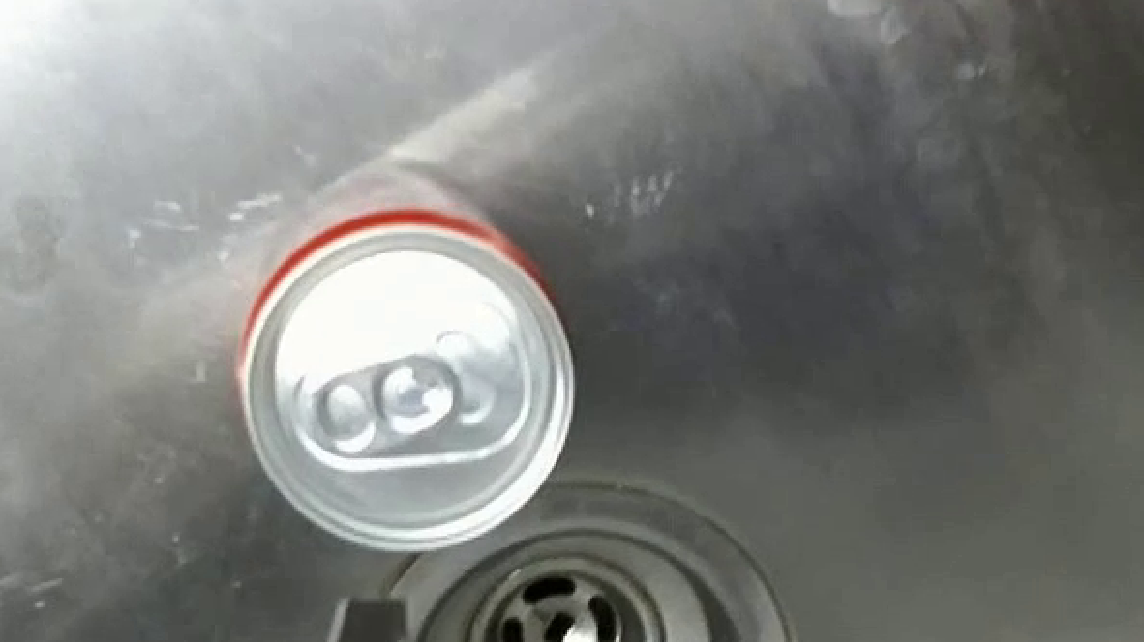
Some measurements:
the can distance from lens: 230 mm
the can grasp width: 57 mm
